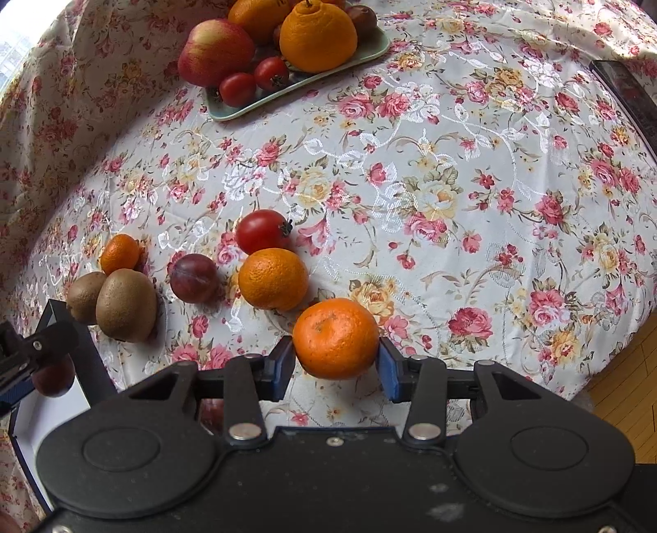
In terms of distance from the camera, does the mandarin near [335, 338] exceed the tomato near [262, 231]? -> no
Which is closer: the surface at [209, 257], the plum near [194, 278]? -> The plum near [194, 278] is nearer.
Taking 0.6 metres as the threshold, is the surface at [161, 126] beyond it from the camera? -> no
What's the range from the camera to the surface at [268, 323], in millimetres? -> It's 195 millimetres away.
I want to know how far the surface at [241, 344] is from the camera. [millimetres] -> About 194 millimetres from the camera.
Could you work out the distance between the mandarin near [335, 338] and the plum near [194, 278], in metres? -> Approximately 0.116 metres.
